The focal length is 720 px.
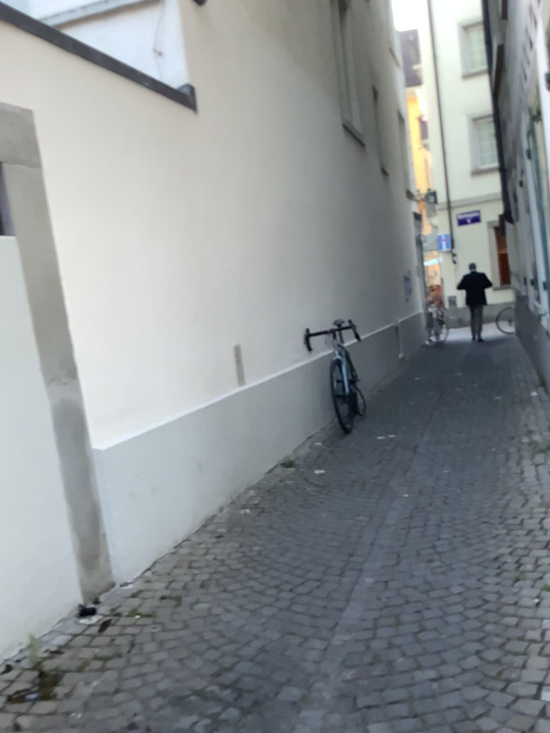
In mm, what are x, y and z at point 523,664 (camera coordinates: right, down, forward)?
(767, 922, 2207)

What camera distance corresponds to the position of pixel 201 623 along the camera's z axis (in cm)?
281

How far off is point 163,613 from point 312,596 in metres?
0.63

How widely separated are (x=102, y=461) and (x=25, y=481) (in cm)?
48

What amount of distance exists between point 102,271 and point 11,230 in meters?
0.63

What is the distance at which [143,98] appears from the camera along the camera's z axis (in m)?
4.07

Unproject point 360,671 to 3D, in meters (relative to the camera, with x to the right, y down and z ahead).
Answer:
(0.28, 1.01, 2.35)

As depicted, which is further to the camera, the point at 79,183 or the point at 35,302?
the point at 79,183

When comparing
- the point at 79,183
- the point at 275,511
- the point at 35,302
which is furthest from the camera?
the point at 275,511

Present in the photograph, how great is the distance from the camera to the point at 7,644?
264cm

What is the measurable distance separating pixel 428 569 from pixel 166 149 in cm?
279

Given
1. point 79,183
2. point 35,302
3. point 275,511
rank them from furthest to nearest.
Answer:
point 275,511 → point 79,183 → point 35,302

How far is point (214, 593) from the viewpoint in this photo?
3106mm

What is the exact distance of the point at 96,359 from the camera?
3.34 metres

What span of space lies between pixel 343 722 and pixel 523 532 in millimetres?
1617

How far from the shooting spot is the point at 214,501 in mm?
4402

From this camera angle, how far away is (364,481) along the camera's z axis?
4.77 meters

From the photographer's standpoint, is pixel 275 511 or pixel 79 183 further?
pixel 275 511

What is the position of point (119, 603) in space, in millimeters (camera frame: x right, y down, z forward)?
(-668, 1021, 3054)

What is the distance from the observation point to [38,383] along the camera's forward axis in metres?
2.96

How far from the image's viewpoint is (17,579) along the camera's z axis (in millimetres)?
2745

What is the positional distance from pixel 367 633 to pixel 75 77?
2783 mm
